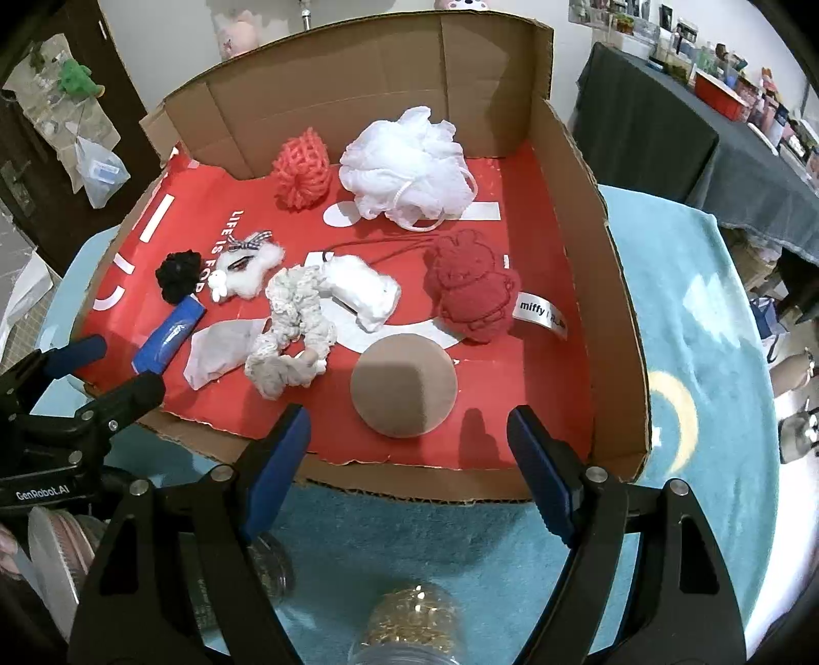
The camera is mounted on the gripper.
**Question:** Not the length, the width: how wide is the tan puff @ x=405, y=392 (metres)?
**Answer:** Around 0.054 metres across.

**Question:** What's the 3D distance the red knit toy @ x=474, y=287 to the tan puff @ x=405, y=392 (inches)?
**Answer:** Best guess: 2.4 inches.

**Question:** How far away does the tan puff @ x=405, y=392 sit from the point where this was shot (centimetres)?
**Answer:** Its depth is about 15.4 centimetres.

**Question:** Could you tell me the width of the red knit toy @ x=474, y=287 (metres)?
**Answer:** 0.046 metres

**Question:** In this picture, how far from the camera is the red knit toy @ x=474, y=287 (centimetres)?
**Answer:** The red knit toy @ x=474, y=287 sits about 15.4 centimetres away.

